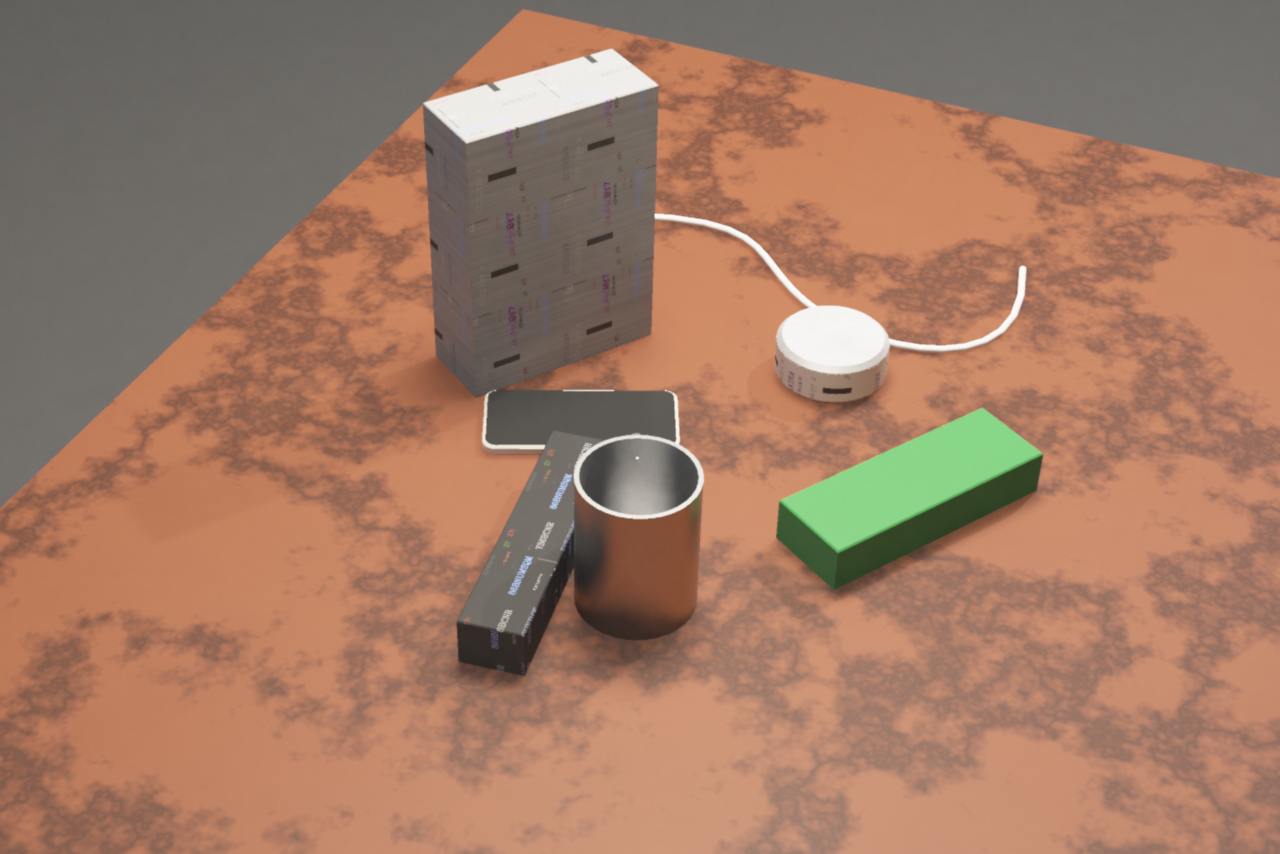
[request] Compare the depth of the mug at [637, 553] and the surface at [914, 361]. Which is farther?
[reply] It would be the surface at [914, 361].
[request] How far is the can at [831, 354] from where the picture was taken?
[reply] It's roughly 5.0 ft from the lens.
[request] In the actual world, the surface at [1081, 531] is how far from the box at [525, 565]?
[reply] Somewhere around 1.3 ft.
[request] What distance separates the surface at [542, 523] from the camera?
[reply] About 4.5 ft from the camera.
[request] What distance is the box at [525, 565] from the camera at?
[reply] That's 4.4 ft.
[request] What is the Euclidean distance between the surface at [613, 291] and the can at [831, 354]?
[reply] Around 0.6 ft.
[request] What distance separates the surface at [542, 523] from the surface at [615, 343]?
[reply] Around 0.8 ft.
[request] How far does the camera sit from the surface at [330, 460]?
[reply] 4.8 ft or so.
